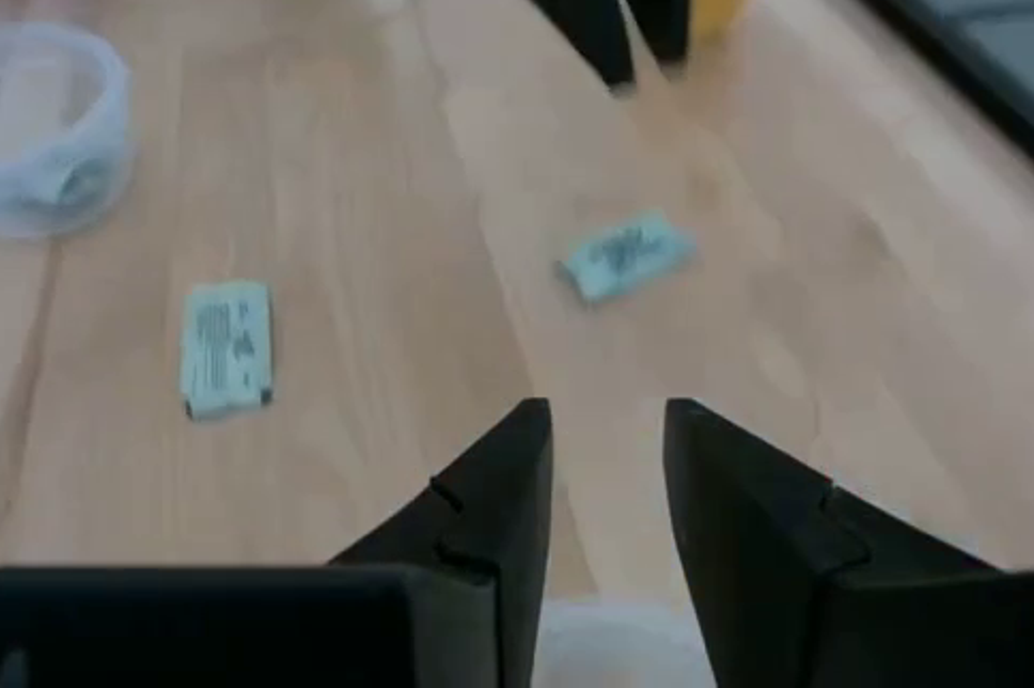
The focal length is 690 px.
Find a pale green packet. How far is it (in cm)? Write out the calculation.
Pixel: (227, 334)
Opposite edges: (182, 349), (270, 349)
Size in the image = 270 - 182 = 88 px
Real size ≈ 3.4 cm
Depth = focal length × real size / size in the image = 690 × 3.4 / 88 = 26.7 cm
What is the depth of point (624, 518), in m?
0.24
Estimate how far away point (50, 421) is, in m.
0.25
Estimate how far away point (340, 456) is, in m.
0.25
